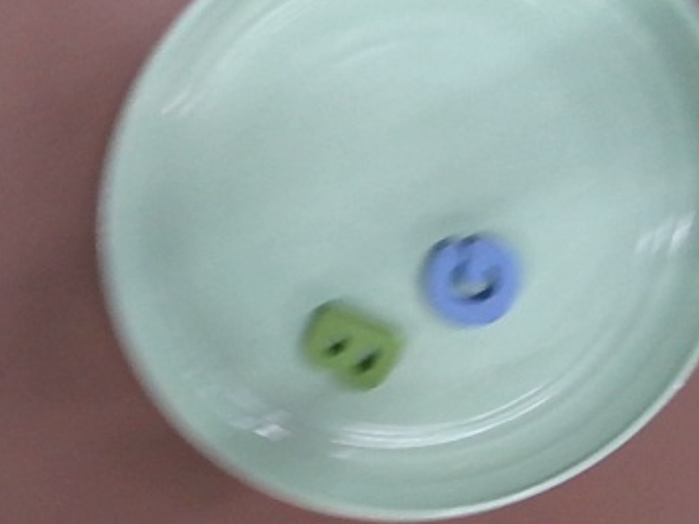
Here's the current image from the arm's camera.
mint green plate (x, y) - (244, 84)
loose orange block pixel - not in frame
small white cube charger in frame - 0
